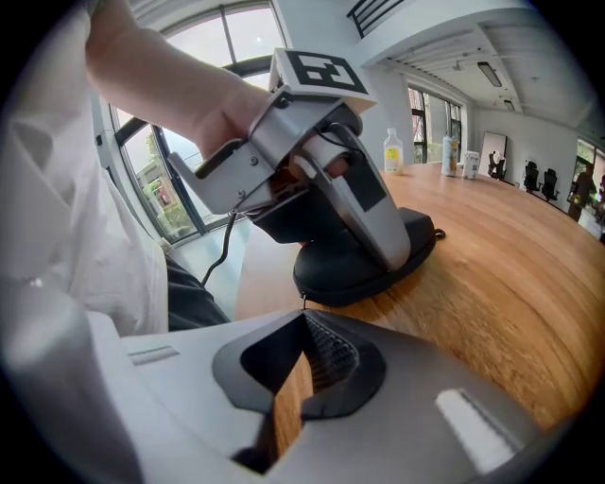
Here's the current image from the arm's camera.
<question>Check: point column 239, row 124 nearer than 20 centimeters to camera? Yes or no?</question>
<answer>yes</answer>
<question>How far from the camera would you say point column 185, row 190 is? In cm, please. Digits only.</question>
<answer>221.0</answer>
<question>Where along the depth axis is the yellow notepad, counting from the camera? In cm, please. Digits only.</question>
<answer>not in view</answer>
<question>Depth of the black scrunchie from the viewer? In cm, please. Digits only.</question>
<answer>no black scrunchie in view</answer>
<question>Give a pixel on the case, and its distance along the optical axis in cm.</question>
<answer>column 331, row 275, 11.9 centimeters</answer>
